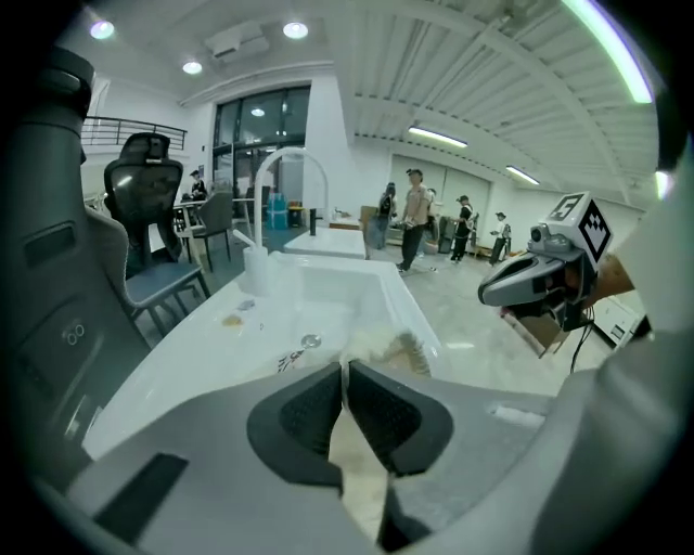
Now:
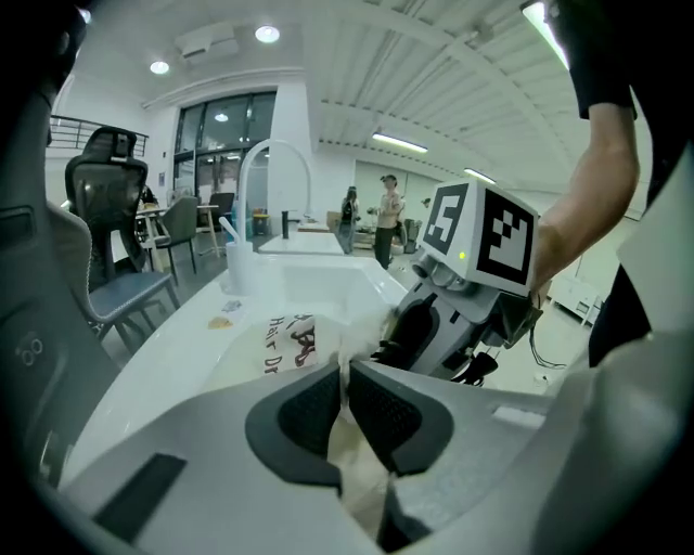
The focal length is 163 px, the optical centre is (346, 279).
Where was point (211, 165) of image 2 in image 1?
[249, 158]
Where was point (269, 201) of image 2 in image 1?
[304, 193]
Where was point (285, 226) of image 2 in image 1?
[313, 223]
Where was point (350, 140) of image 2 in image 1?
[386, 133]
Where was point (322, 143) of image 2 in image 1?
[358, 137]
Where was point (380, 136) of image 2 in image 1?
[416, 129]
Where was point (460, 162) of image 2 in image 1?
[501, 158]
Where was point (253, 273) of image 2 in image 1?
[268, 276]
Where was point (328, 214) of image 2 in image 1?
[362, 208]
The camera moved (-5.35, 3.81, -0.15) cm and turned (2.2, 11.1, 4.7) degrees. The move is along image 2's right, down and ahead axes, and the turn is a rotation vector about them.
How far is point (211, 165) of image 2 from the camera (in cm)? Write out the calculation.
Same point in image 1: (249, 158)
Lens distortion: too large to triangulate
Depth ≈ 328.9 cm
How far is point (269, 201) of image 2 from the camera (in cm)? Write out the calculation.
Same point in image 1: (304, 193)
Lens distortion: too large to triangulate
Depth ≈ 385.0 cm
